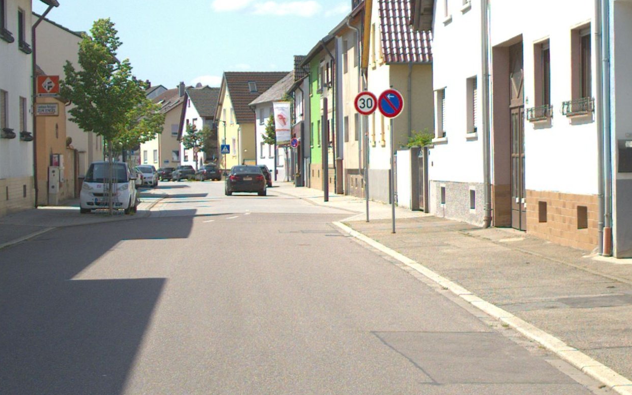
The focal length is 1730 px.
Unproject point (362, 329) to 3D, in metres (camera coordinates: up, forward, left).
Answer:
(-1.20, 15.94, -0.43)

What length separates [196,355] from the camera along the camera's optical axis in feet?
44.8

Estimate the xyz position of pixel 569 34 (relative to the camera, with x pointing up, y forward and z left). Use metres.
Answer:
(2.65, 28.46, -4.16)

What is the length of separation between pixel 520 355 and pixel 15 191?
34696 millimetres

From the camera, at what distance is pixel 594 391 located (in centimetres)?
1184

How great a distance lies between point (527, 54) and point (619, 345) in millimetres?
21306

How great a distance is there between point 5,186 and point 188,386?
112 ft

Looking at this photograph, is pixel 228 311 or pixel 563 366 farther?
pixel 228 311

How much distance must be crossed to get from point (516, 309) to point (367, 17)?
167 ft

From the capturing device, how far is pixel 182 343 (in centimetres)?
1448

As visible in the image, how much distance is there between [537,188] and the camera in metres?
33.6

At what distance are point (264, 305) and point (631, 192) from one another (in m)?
7.79

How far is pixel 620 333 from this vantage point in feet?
49.4

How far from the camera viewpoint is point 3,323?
16.7 m

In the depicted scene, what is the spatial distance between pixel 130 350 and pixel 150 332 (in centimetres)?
131

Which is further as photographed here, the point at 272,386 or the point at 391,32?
the point at 391,32

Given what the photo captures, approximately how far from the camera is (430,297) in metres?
19.5

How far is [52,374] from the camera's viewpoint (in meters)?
12.5

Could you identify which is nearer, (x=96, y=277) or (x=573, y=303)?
(x=573, y=303)

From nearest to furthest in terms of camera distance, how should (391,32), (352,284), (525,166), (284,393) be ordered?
(284,393) < (352,284) < (525,166) < (391,32)

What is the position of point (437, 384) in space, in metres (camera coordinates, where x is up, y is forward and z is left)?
(-1.28, 12.03, -0.85)

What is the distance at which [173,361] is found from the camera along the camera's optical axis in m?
13.2

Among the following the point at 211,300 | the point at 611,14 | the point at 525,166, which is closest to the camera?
the point at 211,300
